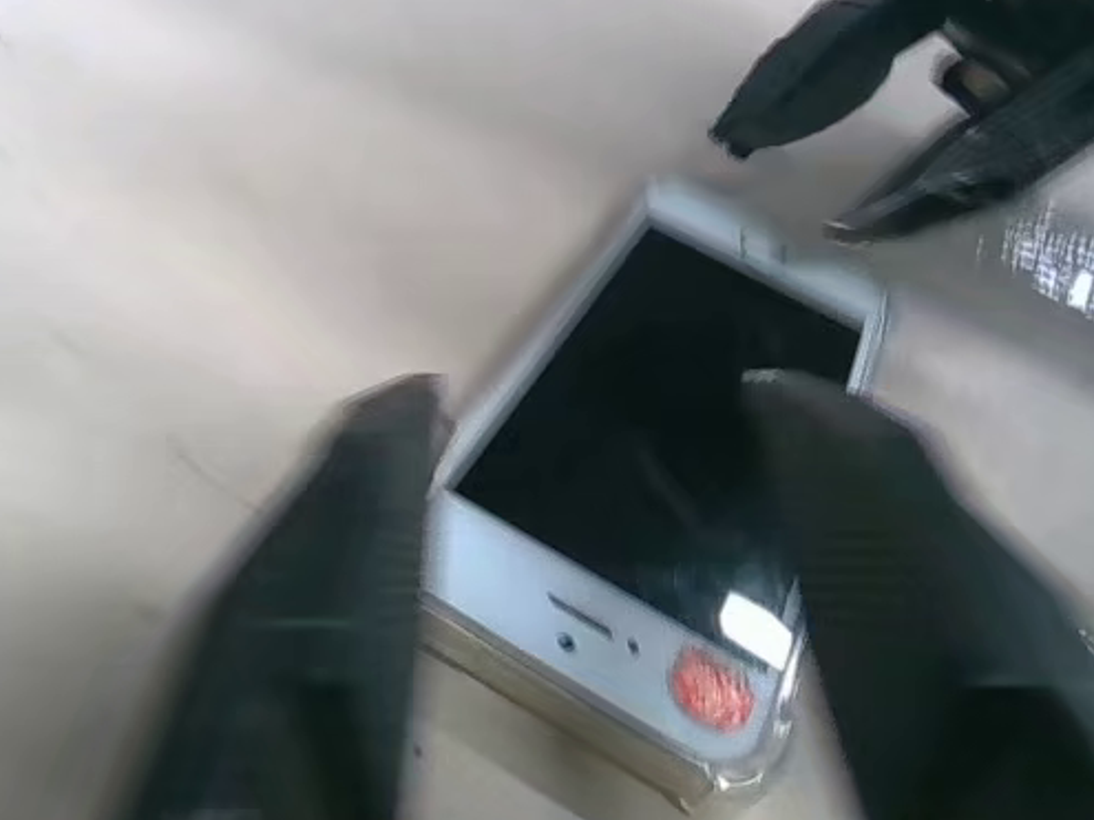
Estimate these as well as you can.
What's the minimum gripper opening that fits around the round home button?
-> 1.2 centimetres
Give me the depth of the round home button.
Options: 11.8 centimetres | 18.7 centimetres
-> 11.8 centimetres
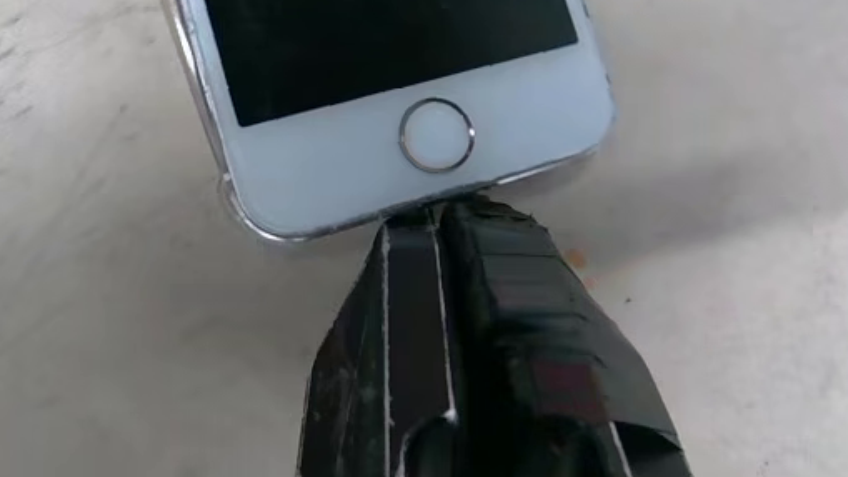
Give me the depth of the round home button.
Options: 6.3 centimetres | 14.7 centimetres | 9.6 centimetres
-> 9.6 centimetres
